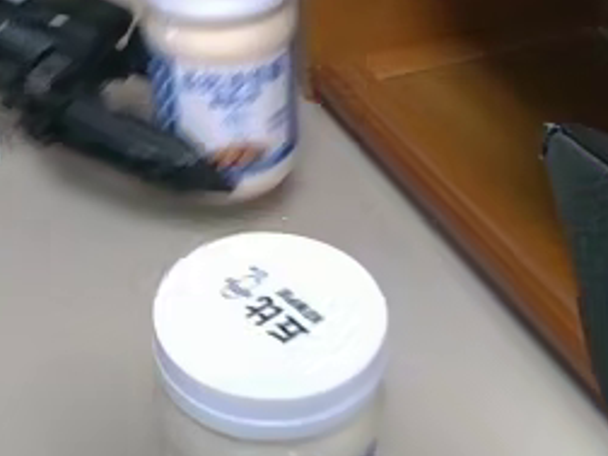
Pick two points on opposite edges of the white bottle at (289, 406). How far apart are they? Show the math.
Actual size: about 4.8 cm
Opposite edges: (160, 406), (377, 406)
Size in the image = 377 - 160 = 217 px
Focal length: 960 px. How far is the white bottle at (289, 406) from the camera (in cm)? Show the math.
Depth = focal length * actual size / size in the image = 960 * 4.8 / 217 = 21.2 cm
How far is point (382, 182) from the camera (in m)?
0.41
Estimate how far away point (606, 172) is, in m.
0.10
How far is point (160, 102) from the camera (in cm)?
35.5
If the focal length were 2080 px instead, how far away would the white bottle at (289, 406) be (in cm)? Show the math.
Depth = focal length * actual size / size in the image = 2080 * 4.8 / 217 = 46.0 cm
